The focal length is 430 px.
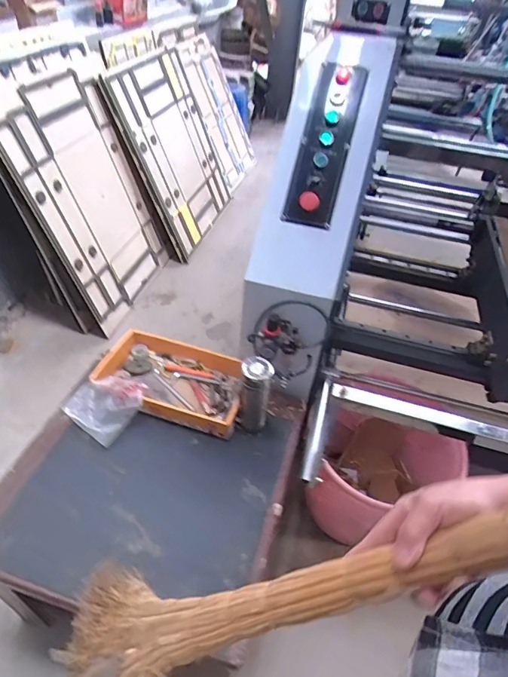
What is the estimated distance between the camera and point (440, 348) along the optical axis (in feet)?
3.505

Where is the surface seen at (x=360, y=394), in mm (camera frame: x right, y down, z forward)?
(200, 105, 805)

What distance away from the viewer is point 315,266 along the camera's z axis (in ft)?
3.101

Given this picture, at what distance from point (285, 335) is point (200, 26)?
1.916m

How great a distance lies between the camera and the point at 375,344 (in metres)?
1.135

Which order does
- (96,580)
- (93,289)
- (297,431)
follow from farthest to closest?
(93,289) > (297,431) > (96,580)

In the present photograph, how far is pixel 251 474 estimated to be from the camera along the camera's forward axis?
107.7cm

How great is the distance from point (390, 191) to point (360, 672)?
141.8 cm

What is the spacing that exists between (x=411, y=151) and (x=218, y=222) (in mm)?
1035

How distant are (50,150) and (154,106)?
0.536 metres

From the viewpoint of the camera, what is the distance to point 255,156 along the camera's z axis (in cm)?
258.4

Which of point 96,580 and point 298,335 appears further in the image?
point 298,335

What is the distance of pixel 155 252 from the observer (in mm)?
2108

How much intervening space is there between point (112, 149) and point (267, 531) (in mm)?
1524

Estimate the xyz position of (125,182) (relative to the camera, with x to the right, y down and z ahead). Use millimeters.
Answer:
(-544, -662, 1816)

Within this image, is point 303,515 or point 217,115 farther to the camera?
point 217,115

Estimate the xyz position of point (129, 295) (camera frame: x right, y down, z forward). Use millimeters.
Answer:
(-575, -196, 1977)

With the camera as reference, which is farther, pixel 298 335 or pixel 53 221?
pixel 53 221

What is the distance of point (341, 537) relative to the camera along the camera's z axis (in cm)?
131.9

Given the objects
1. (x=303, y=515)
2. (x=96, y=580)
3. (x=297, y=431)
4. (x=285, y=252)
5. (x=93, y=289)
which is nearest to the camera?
(x=96, y=580)

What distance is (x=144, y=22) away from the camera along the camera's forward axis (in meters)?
1.856

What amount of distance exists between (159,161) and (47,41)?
0.591 m

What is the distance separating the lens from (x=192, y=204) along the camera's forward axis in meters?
2.136
